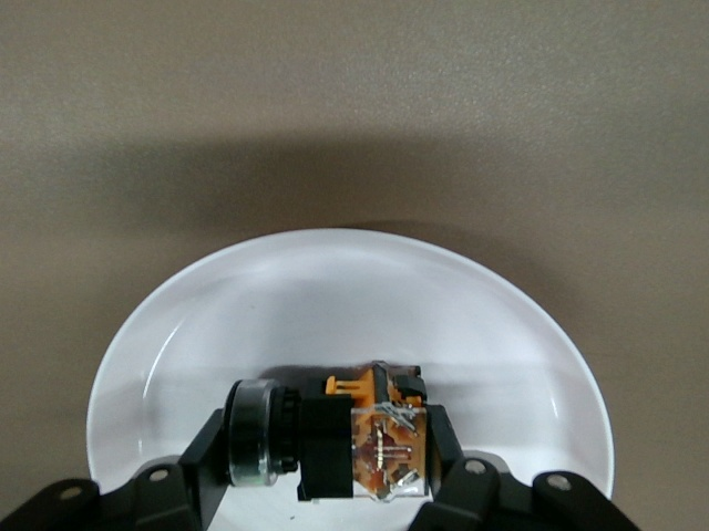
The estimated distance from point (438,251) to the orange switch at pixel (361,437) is 6.3 cm.
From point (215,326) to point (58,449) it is 9.6 cm.
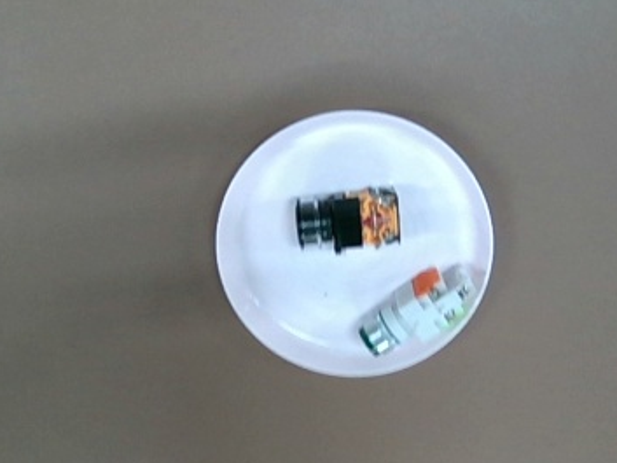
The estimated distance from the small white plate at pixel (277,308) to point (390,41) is 19.6 cm.
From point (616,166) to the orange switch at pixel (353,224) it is 17.9 cm.
